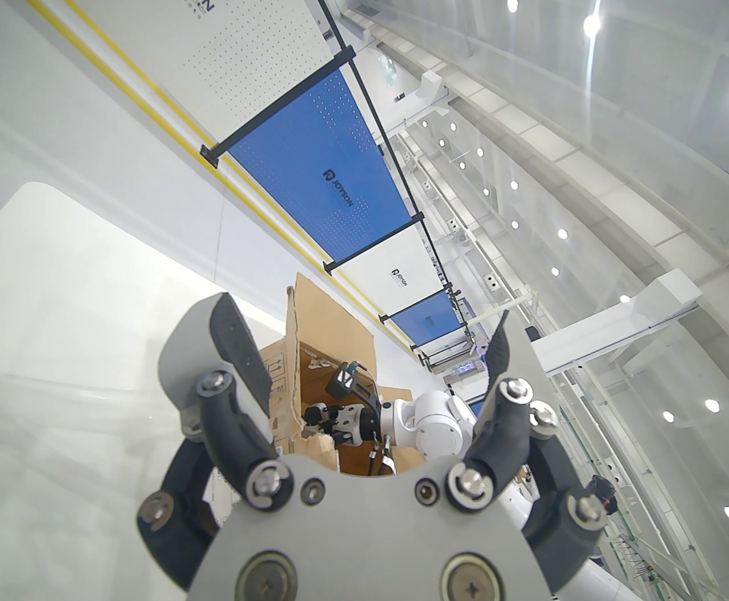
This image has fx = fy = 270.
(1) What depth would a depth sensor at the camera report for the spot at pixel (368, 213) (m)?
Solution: About 2.58 meters
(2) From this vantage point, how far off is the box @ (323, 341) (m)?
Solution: About 0.48 meters
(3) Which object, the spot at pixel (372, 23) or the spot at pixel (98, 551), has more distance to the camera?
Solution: The spot at pixel (372, 23)
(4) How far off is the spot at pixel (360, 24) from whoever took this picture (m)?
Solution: About 7.65 meters
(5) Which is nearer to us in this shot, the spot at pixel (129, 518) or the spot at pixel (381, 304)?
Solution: The spot at pixel (129, 518)
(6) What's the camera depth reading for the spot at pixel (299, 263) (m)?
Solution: About 2.47 meters
